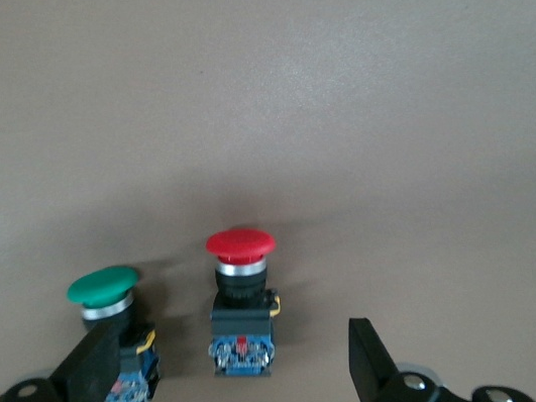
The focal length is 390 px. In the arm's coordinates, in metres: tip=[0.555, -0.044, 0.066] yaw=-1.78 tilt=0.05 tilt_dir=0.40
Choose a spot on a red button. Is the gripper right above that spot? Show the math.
Red button: at (240, 299)
Going straight down, the gripper lands at: (241, 286)
Gap right in the picture ≈ 0.000 m
Gap up in the picture ≈ -0.008 m
Picture right, in the arm's axes = (cos(yaw), sin(yaw)) = (cos(-1.78), sin(-1.78)) = (-0.208, -0.978)
Picture up, in the arm's axes = (-sin(yaw), cos(yaw)) = (0.978, -0.208)
Move = gap right × picture right + gap up × picture up = 0.000 × (-0.208, -0.978) + (-0.008) × (0.978, -0.208) = (-0.008, 0.002) m
Goal = tip + move = (0.555, -0.044) + (-0.008, 0.002) = (0.547, -0.042) m
Length of the move = √((-0.008)² + 0.002²) = 0.008 m
Lined up (within 0.02 m)? 0.008 < 0.02, so yes
